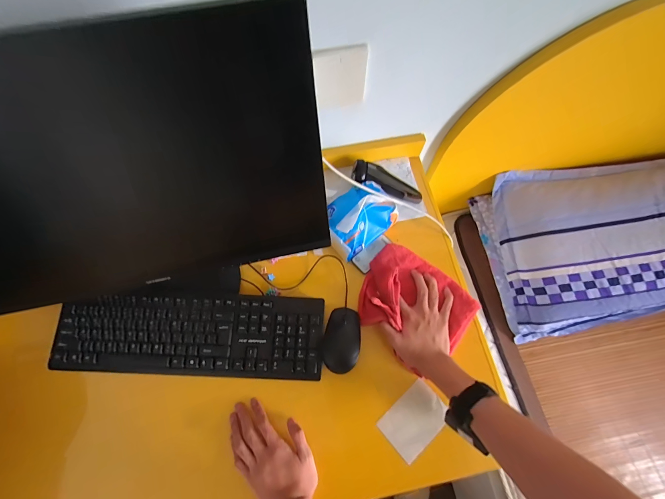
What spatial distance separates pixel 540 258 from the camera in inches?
29.66

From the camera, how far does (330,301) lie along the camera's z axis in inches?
21.05

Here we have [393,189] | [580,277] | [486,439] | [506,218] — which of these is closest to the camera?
[486,439]

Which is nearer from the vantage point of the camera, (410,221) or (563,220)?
(410,221)

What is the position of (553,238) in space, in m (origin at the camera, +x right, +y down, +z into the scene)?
(0.560, -0.028, 0.749)

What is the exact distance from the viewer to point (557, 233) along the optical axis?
2.464 ft

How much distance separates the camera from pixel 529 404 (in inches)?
29.73

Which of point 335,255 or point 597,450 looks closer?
point 335,255

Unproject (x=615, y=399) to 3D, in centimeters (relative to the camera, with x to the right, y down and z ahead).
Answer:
(75.2, 39.8, 78.7)

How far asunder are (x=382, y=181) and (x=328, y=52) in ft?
0.820

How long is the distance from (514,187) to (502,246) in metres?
0.160

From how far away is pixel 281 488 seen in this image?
0.414 metres

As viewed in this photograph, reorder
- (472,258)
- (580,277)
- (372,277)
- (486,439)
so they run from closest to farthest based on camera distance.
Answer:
(486,439)
(372,277)
(580,277)
(472,258)

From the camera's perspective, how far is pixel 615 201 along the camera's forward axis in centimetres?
75.6

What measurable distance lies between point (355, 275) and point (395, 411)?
234mm

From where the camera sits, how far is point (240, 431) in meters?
0.452

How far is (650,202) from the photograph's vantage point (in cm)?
74.3

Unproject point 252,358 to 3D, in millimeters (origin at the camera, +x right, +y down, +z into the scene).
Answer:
(-131, 180, 489)

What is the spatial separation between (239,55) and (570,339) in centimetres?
108.3

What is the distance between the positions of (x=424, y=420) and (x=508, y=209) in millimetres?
611

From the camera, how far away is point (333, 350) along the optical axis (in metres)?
0.496

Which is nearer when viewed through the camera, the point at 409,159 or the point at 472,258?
the point at 409,159

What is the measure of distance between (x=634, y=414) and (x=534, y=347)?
0.841 feet
